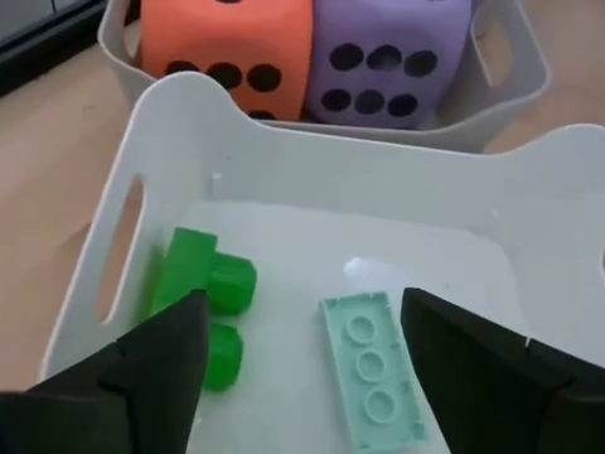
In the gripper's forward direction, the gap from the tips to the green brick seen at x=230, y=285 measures 0.056 meters.
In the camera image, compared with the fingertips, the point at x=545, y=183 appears higher.
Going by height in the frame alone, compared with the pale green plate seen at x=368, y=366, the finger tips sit higher.
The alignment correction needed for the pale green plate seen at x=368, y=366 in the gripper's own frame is 0.036 meters right and 0.065 meters down.
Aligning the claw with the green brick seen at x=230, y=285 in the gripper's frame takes 0.025 meters left and 0.024 meters down.
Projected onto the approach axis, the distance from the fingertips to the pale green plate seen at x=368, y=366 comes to 0.055 meters.
